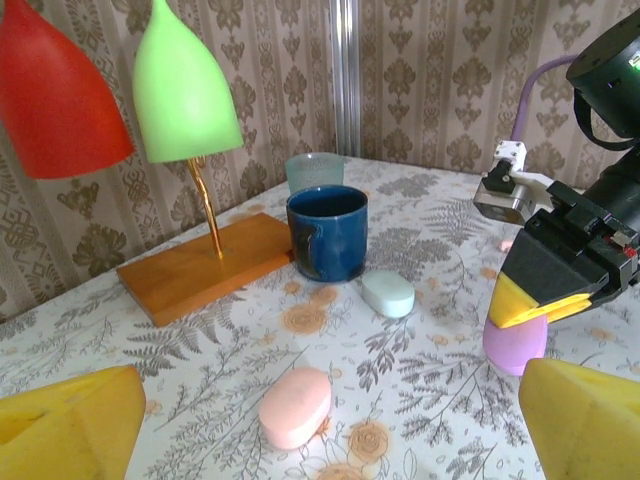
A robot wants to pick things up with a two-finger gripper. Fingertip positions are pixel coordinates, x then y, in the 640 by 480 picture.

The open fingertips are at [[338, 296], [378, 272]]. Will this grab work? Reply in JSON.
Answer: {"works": false, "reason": "slips"}

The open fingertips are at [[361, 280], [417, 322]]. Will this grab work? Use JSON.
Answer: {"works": false, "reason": "blocked"}

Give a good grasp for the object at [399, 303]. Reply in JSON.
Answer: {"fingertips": [[350, 310], [421, 290]]}

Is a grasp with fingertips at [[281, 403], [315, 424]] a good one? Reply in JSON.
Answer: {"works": false, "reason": "too_narrow"}

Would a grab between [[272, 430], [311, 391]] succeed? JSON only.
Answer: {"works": false, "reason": "too_narrow"}

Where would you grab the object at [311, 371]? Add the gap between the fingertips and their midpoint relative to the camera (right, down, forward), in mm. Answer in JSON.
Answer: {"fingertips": [[247, 423], [343, 399]], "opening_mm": 72, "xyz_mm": [-20, 126, 286]}

